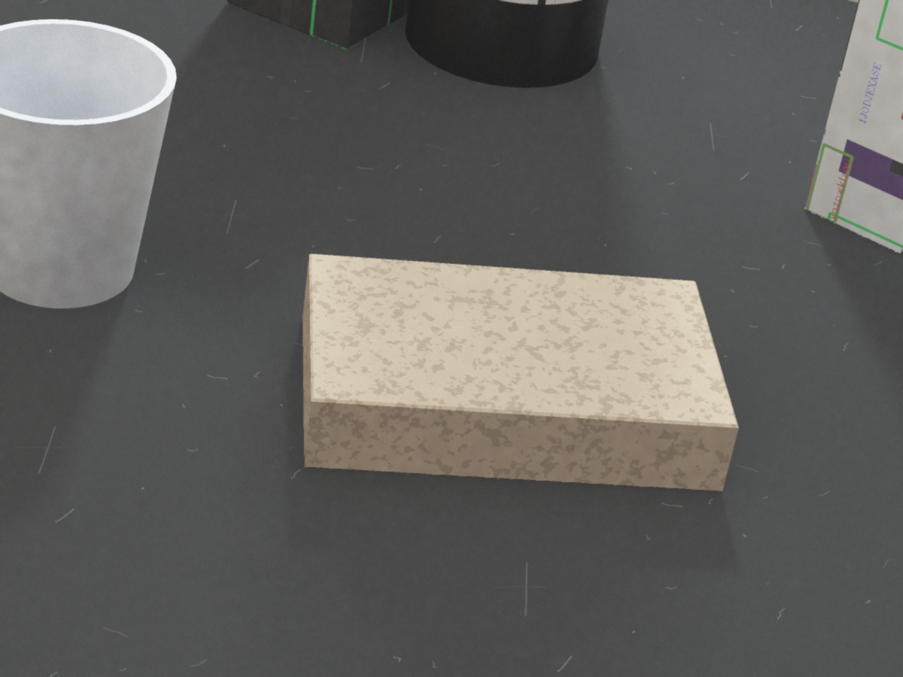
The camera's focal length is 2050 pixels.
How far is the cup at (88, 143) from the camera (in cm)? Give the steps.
Actual span ~ 9.9 cm
Edge pixels: (88, 22), (88, 305)
Span in the image = 305 - 22 = 283 px
Depth = focal length * actual span / span in the image = 2050 * 9.9 / 283 = 71.7 cm
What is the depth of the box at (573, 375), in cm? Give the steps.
Actual span ~ 13.9 cm
Edge pixels: (303, 360), (725, 384)
Span in the image = sqrt((725 - 303)**2 + (384 - 360)**2) = 423 px
Depth = focal length * actual span / span in the image = 2050 * 13.9 / 423 = 67.4 cm
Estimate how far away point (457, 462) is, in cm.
65.9
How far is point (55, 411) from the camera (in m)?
0.664
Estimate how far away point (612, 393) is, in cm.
66.3
